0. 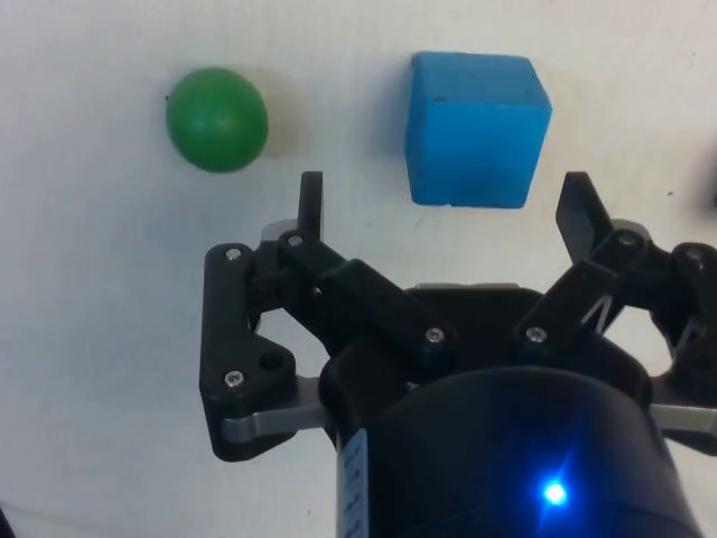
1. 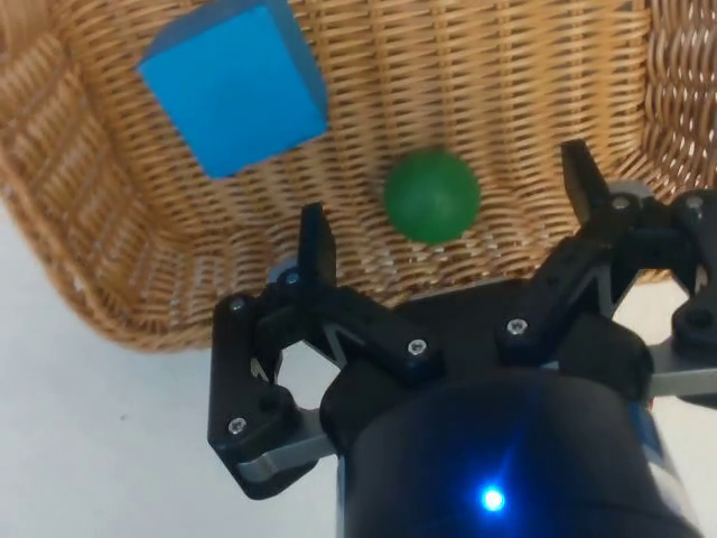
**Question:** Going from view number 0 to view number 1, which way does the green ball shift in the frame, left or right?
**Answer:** right

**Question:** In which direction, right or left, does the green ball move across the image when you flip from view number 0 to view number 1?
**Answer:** right

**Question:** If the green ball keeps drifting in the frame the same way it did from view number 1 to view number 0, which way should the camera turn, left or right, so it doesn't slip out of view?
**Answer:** left

